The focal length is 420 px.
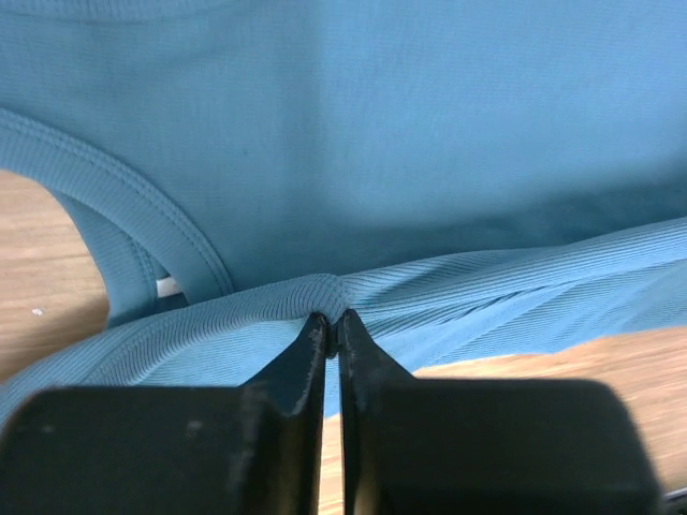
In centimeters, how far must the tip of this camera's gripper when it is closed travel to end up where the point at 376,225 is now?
5.6

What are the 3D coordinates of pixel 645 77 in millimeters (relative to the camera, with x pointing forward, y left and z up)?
(192, -139, 84)

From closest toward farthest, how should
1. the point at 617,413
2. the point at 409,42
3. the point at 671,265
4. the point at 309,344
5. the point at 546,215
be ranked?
the point at 617,413, the point at 309,344, the point at 409,42, the point at 546,215, the point at 671,265

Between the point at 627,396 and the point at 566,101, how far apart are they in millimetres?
252

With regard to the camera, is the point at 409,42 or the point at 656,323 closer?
the point at 409,42

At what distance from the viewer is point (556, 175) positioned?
0.672 feet

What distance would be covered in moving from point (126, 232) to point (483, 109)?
15.3 cm

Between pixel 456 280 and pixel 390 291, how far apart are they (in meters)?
0.031

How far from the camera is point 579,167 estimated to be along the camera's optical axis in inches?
8.12

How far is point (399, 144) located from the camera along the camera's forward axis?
177 millimetres

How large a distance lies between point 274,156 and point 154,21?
5.8 centimetres

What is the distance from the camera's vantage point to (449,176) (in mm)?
190

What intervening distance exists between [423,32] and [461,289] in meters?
0.105

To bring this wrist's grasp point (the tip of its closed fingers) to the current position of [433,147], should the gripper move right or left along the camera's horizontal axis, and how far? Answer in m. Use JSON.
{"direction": "right", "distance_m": 0.042}

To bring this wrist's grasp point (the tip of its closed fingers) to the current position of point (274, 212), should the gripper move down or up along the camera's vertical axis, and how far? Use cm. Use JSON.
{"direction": "up", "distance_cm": 3.8}

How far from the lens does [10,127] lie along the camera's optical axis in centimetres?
13.8

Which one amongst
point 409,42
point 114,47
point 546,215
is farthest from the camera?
point 546,215

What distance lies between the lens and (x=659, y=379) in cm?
32.3

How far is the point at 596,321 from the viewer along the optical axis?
254 millimetres

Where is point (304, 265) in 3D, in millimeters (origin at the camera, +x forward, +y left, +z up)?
(188, 18, -3)

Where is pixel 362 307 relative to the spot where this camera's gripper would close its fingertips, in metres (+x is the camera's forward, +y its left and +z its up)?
(0.030, -0.011, -0.002)

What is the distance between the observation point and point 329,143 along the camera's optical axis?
0.168 m

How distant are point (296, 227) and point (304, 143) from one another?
0.118ft

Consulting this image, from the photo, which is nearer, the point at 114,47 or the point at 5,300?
the point at 114,47

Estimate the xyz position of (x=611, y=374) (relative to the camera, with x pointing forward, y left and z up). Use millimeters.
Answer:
(301, -193, -83)

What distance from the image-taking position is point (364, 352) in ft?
0.314

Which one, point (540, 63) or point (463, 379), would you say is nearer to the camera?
point (463, 379)
